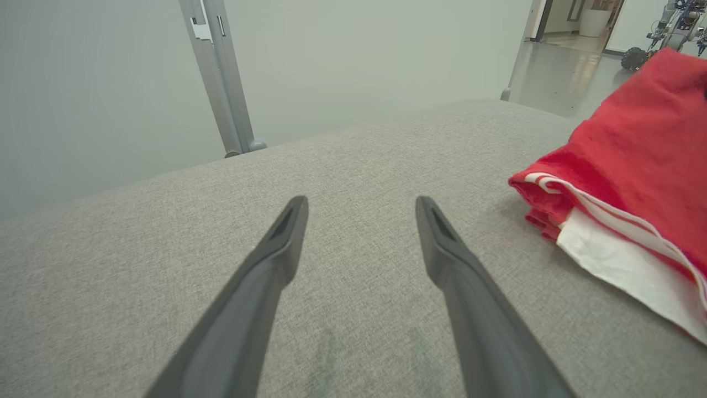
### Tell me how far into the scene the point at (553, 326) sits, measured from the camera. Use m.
It's about 0.156 m away.

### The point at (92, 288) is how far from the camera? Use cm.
The camera is 17.1 cm from the point at (92, 288).

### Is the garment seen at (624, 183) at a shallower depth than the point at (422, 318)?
No.

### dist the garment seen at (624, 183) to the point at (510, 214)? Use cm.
Close to 8.0 cm.

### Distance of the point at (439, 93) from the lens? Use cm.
Roughly 89.1 cm.

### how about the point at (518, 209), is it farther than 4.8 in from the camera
Yes.

